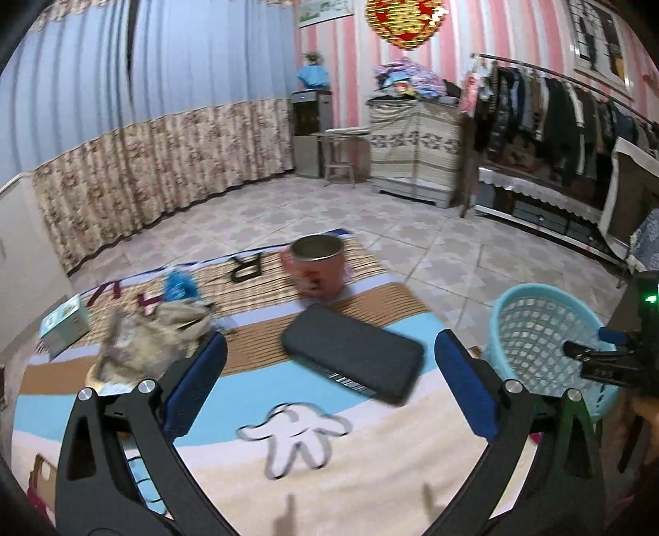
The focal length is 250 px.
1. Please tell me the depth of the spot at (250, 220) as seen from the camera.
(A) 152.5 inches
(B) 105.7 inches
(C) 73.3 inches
C
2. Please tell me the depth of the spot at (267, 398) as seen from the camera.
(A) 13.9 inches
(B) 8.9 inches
B
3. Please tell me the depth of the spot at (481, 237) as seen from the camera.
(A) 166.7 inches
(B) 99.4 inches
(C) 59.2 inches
C
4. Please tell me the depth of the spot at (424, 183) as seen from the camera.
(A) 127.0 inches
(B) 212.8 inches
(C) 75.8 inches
C
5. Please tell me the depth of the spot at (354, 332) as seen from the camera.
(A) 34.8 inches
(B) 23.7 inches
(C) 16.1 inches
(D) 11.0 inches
D
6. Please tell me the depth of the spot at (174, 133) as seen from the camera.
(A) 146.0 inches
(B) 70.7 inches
B
